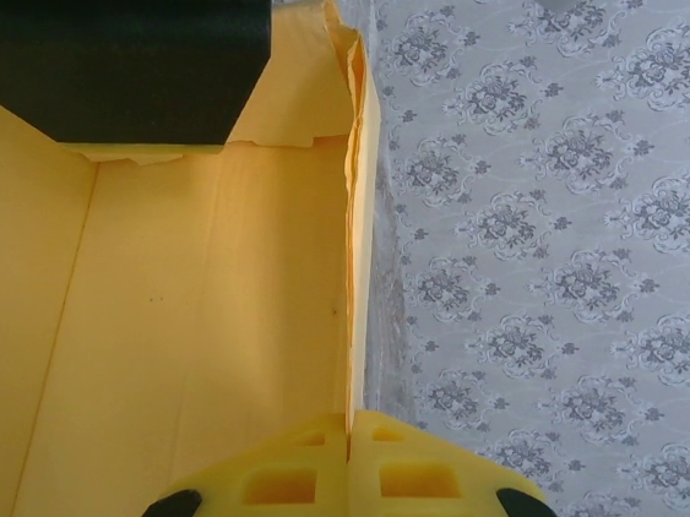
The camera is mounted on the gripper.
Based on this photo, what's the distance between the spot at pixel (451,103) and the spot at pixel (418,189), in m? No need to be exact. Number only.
0.09

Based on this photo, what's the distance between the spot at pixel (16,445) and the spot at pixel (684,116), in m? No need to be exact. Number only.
0.47

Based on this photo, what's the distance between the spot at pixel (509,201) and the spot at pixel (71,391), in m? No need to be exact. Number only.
0.39

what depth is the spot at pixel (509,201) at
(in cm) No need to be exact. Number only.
44

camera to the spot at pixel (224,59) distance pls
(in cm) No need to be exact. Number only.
8

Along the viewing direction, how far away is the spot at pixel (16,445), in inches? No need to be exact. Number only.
5

